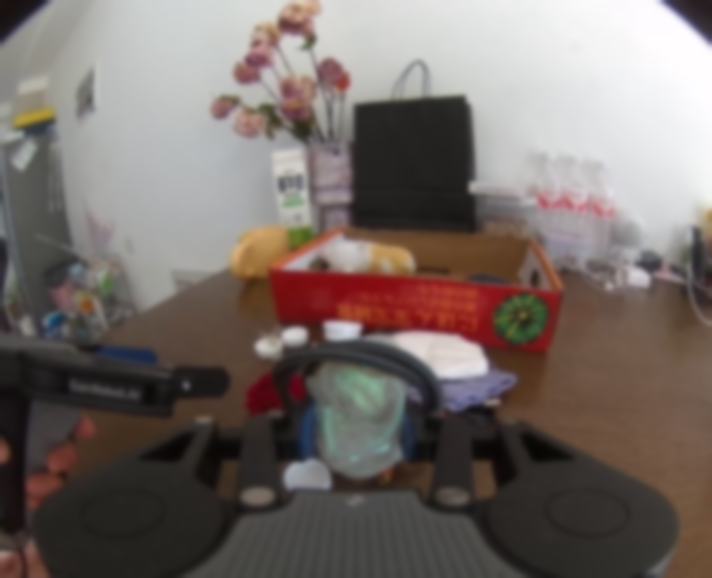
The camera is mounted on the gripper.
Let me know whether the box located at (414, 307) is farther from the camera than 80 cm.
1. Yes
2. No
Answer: 2
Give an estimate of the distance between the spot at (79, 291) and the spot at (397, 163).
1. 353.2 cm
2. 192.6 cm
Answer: 2
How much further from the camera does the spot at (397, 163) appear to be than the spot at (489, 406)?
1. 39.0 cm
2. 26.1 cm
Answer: 1
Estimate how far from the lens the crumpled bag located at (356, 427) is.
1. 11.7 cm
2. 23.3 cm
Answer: 1
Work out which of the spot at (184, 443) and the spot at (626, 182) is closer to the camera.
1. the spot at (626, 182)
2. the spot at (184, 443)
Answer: 2
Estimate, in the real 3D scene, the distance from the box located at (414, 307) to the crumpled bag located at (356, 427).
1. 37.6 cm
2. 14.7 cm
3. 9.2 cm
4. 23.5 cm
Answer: 4
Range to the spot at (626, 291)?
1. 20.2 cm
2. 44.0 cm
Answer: 2
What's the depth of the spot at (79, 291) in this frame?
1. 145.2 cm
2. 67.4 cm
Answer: 1
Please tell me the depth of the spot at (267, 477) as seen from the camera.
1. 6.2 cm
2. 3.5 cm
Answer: 1
